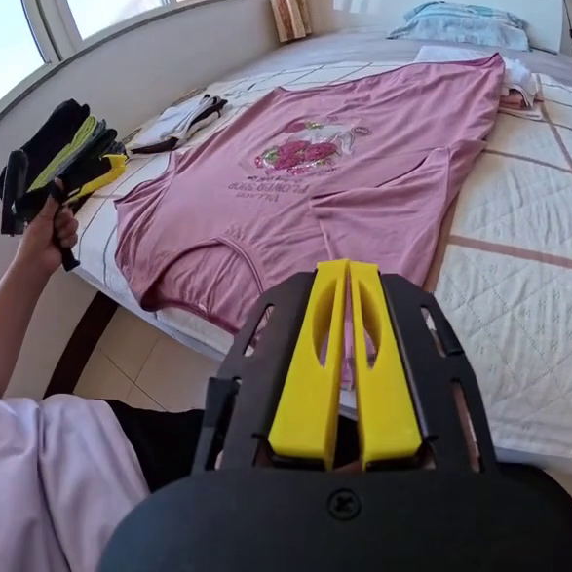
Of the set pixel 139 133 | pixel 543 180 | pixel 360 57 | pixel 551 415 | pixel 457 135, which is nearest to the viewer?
pixel 551 415

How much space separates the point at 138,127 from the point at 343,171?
1.67 metres

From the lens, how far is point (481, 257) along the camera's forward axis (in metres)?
0.27

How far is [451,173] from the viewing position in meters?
0.35

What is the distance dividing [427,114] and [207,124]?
0.75 metres

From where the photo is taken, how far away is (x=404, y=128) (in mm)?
479

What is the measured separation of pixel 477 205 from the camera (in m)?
0.31

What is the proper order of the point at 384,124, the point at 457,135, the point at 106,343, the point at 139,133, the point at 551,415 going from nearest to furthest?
the point at 551,415 < the point at 457,135 < the point at 384,124 < the point at 139,133 < the point at 106,343

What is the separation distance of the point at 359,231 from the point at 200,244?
10.13 inches

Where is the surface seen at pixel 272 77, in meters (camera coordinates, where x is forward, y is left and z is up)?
(1.167, 0.124, 1.036)

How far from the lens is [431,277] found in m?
0.28

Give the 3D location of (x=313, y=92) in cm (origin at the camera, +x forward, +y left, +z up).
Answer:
(77.4, -5.6, 63.4)

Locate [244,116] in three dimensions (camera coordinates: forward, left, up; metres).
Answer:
(0.757, 0.150, 0.511)

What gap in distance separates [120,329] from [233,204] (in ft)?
5.49

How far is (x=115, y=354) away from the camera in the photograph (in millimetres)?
1607

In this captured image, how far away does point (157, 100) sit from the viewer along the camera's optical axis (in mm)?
1539

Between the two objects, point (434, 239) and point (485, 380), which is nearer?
point (485, 380)

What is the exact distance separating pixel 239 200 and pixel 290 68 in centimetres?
124.0

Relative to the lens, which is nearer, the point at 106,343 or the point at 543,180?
the point at 543,180

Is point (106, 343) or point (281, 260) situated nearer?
point (281, 260)

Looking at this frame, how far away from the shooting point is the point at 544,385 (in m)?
0.18

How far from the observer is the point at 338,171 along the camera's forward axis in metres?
0.44

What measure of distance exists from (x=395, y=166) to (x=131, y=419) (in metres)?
0.59
